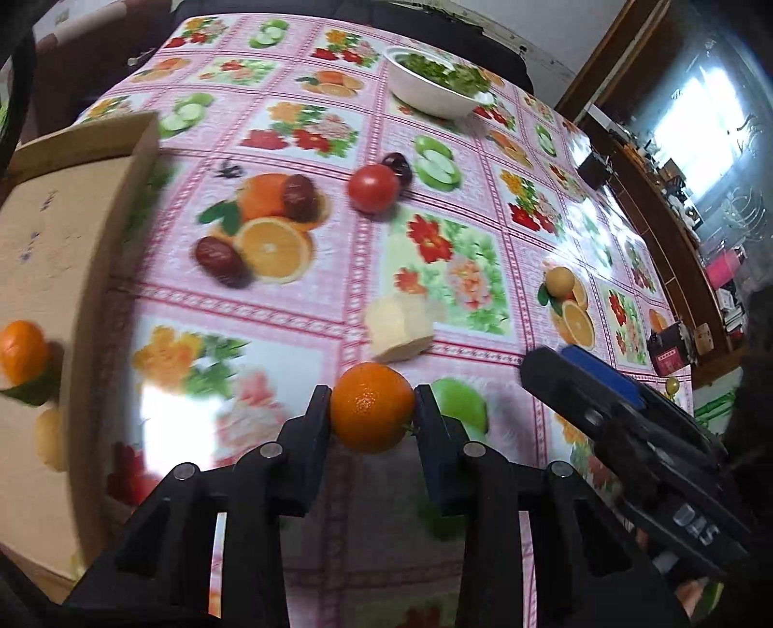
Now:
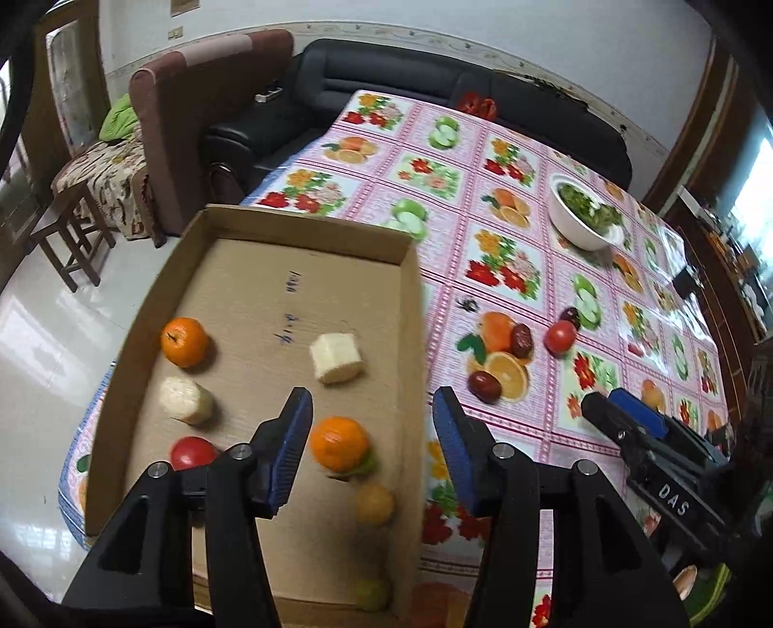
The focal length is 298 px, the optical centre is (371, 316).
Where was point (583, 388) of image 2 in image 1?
[430, 261]
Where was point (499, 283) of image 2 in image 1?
[287, 145]
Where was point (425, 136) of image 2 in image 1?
[247, 40]
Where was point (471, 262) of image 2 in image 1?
[253, 131]
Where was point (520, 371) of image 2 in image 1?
[298, 239]
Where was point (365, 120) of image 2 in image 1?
[186, 41]
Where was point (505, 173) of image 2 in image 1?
[338, 58]
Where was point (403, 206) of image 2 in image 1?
[189, 99]
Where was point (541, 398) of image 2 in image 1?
[339, 275]
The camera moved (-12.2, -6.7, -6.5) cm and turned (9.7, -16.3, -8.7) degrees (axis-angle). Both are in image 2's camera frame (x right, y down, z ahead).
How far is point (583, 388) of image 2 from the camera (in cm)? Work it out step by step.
Match in image 1: (430, 261)
Lens distortion: too large to triangulate
Depth: about 23.7 cm
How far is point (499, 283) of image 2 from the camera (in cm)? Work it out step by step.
Match in image 1: (287, 145)
Lens distortion: too large to triangulate
Depth: about 29.3 cm
